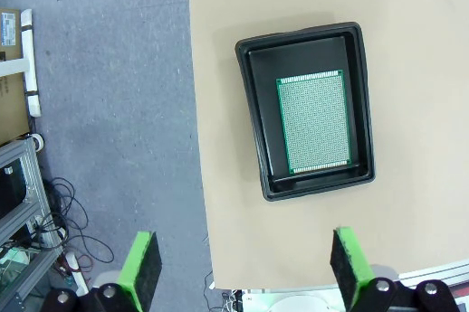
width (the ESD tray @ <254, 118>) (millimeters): 133
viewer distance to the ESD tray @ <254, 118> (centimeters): 35
